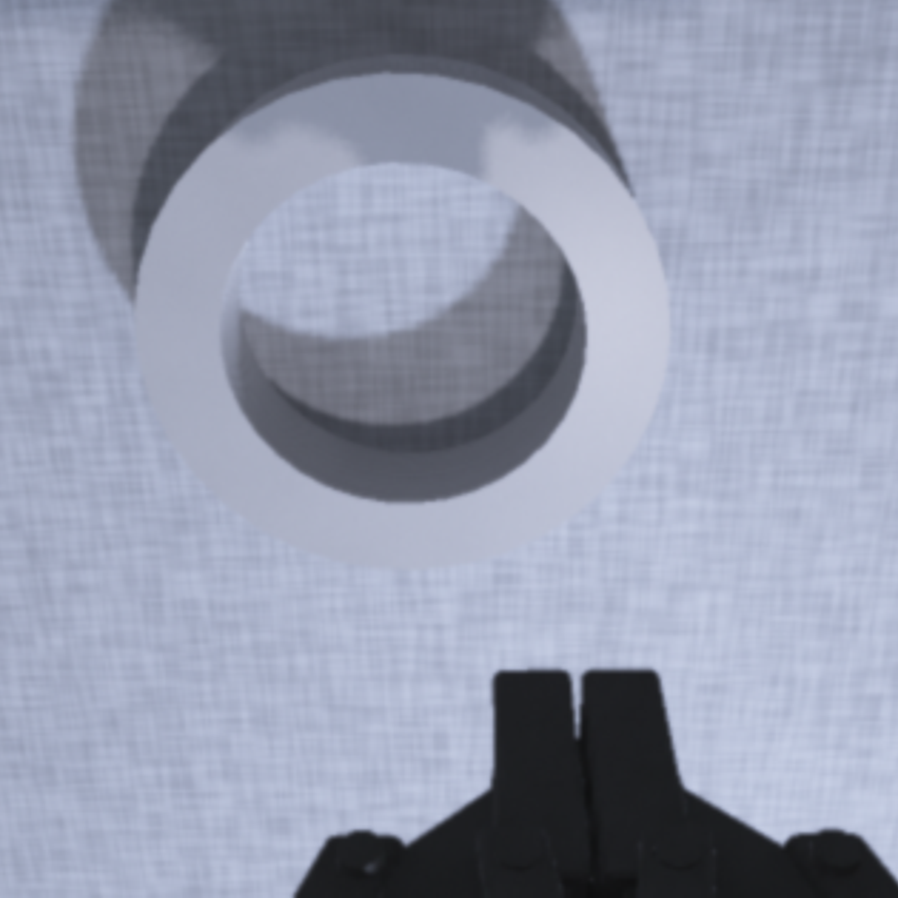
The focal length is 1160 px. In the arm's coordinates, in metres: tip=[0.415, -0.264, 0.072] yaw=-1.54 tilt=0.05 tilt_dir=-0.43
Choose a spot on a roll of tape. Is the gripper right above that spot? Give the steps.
Roll of tape: at (372, 483)
Spot straight below the gripper: (520, 312)
Error right in the image: about -0.034 m
Error up in the image: about -0.034 m
Image right, in the arm's axes = (cos(yaw), sin(yaw)) = (cos(-1.54), sin(-1.54)) = (0.031, -1.000)
Image up, in the arm's axes = (-sin(yaw), cos(yaw)) = (1.000, 0.031)
Move = error right * image right + error up * image up = -0.034 * (0.031, -1.000) + (-0.034) * (1.000, 0.031) = (-0.035, 0.033) m
Goal = tip + move = (0.415, -0.264) + (-0.035, 0.033) = (0.380, -0.231) m
Length of the move = sqrt((-0.035)^2 + 0.033^2) = 0.048 m
Lined up (within 0.02 m)? 0.048 >= 0.02, so no
